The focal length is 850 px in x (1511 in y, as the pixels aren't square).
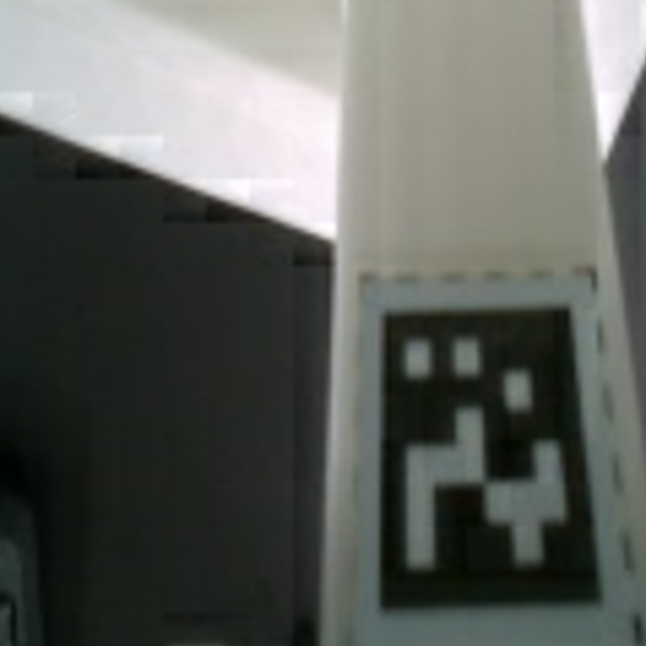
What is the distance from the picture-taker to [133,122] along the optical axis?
19.1 cm

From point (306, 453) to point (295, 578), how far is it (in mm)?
49

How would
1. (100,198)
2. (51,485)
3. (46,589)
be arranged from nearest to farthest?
(100,198)
(51,485)
(46,589)

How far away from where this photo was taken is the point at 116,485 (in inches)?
12.31

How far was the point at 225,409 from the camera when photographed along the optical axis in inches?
11.29

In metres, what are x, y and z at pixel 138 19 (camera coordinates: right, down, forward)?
(-0.037, -0.035, 0.181)

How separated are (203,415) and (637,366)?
14.0 cm

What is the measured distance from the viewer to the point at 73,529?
32.8 cm

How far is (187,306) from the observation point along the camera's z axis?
0.263 metres

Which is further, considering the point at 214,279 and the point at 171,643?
the point at 171,643

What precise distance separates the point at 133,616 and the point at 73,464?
0.062 meters

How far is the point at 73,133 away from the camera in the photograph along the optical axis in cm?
19.4

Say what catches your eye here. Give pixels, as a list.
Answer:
- leg [496, 312]

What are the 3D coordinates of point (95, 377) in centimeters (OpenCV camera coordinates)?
(-7.1, 0.9, 28.5)

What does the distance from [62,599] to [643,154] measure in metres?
0.244

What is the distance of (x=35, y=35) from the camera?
18.4 centimetres

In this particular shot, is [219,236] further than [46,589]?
No

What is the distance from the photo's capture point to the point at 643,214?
0.229 m
